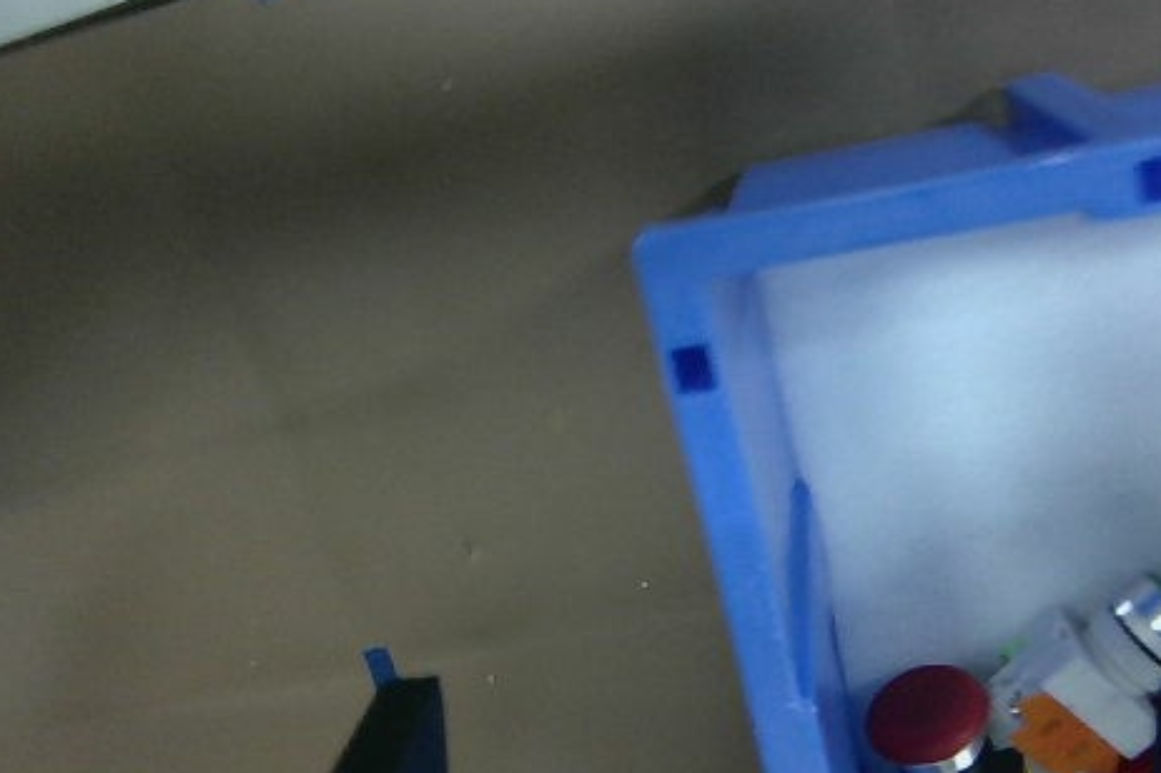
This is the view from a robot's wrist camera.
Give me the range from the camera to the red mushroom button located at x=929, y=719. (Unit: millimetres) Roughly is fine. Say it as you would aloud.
three hundred forty-nine millimetres

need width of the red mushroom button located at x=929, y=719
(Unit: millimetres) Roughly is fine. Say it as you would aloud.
thirty-nine millimetres

